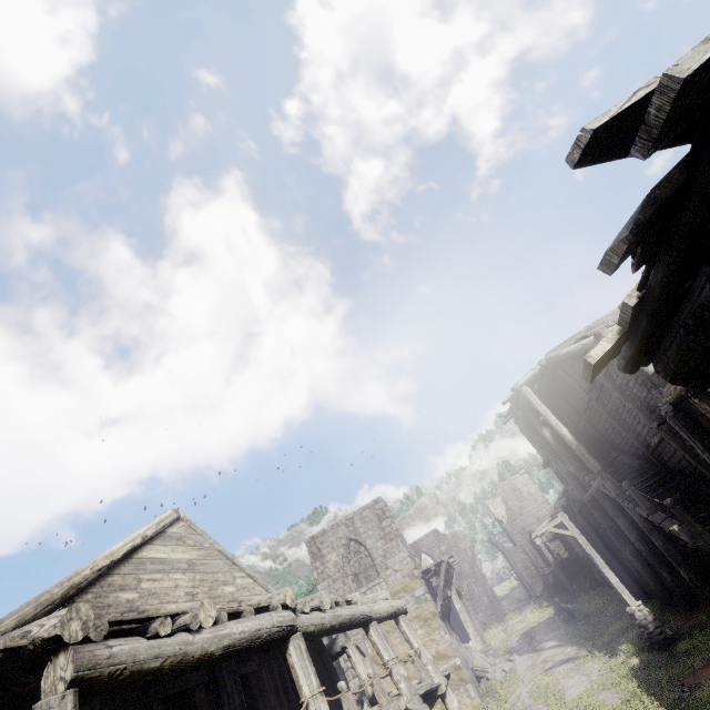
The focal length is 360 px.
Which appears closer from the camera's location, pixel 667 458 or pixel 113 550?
pixel 113 550

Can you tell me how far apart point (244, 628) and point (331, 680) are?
6340 millimetres

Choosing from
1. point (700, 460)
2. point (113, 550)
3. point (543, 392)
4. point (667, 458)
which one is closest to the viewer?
point (113, 550)

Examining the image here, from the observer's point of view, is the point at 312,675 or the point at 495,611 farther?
the point at 495,611

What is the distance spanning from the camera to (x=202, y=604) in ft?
20.8

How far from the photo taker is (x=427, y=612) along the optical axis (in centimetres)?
2005

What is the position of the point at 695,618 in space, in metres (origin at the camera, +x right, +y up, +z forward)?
(12.47, -9.67, 13.02)

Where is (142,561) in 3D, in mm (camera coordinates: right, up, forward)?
(-5162, -5027, 8625)

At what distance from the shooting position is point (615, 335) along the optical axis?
4.30 metres

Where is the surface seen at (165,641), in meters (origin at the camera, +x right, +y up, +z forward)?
(-2.86, -4.33, 5.36)

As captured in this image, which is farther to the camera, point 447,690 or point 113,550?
point 447,690

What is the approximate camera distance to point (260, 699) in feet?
27.6

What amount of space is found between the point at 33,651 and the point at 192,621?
2.04 m

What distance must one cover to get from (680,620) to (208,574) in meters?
17.5

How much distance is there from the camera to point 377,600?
12.8 meters

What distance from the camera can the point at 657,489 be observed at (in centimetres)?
1603

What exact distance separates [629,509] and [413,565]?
1231 cm

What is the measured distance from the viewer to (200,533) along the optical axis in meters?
10.5

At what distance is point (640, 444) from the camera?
597 inches

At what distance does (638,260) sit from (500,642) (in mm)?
35132

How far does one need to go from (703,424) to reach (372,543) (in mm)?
19562

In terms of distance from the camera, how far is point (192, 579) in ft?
30.8

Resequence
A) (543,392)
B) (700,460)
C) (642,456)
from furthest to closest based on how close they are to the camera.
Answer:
(543,392) > (642,456) > (700,460)
